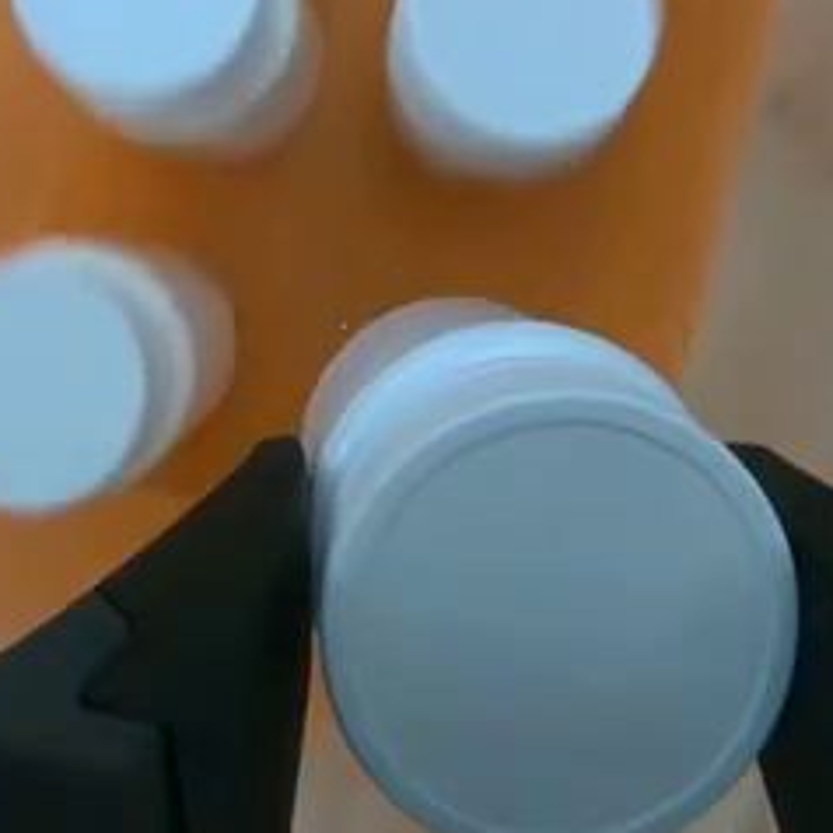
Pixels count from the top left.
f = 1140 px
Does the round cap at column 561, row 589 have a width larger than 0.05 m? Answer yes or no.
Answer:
no
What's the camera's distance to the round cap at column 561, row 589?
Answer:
0.082 m
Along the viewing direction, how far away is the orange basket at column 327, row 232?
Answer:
0.231 m
